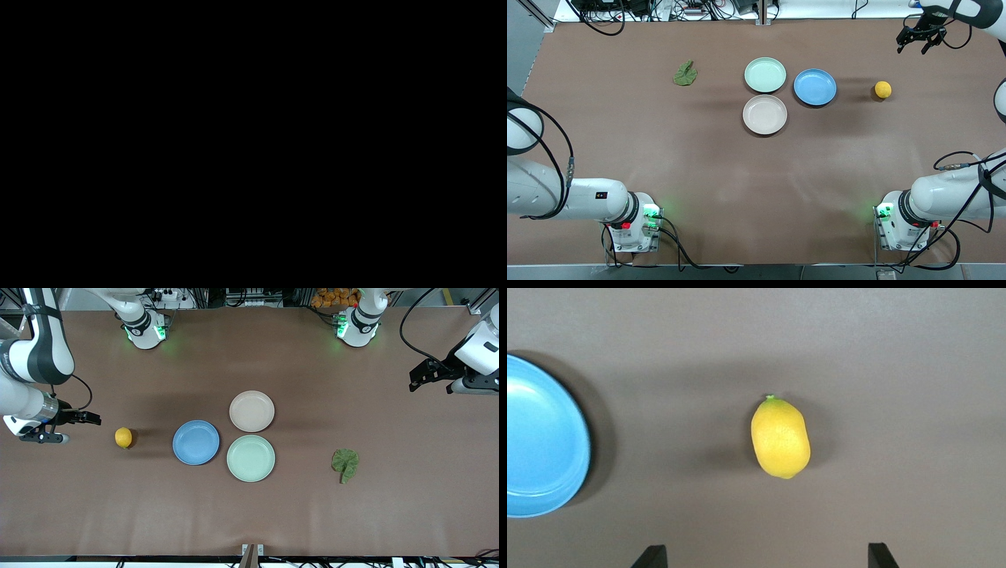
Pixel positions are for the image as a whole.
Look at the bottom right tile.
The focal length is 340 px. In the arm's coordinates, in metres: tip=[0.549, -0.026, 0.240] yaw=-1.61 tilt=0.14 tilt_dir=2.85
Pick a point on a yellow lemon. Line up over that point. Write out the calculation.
Yellow lemon: at (781, 437)
Where the gripper would land: (785, 437)
Error right in the image ≈ -0.004 m
Error up in the image ≈ 0.000 m
Image right, in the arm's axes = (cos(yaw), sin(yaw)) = (cos(-1.61), sin(-1.61)) = (-0.039, -0.999)
Image up, in the arm's axes = (-sin(yaw), cos(yaw)) = (0.999, -0.039)
Move = error right × image right + error up × image up = -0.004 × (-0.039, -0.999) + 0.000 × (0.999, -0.039) = (0.000, 0.004) m
Target = tip + move = (0.549, -0.026) + (0.000, 0.004) = (0.549, -0.022) m
Distance to move = √(0.000² + 0.004²) = 0.004 m
Already lined up (within 0.02 m)? 0.004 < 0.02, so yes
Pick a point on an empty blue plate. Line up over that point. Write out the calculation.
Empty blue plate: at (543, 440)
Where the gripper would land: (785, 437)
Error right in the image ≈ -0.288 m
Error up in the image ≈ -0.017 m
Image right, in the arm's axes = (cos(yaw), sin(yaw)) = (cos(-1.61), sin(-1.61)) = (-0.039, -0.999)
Image up, in the arm's axes = (-sin(yaw), cos(yaw)) = (0.999, -0.039)
Move = error right × image right + error up × image up = -0.288 × (-0.039, -0.999) + (-0.017) × (0.999, -0.039) = (-0.006, 0.288) m
Target = tip + move = (0.549, -0.026) + (-0.006, 0.288) = (0.543, 0.262) m
Distance to move = √((-0.006)² + 0.288²) = 0.288 m
Already lined up (within 0.02 m)? 0.288 ≥ 0.02, so no
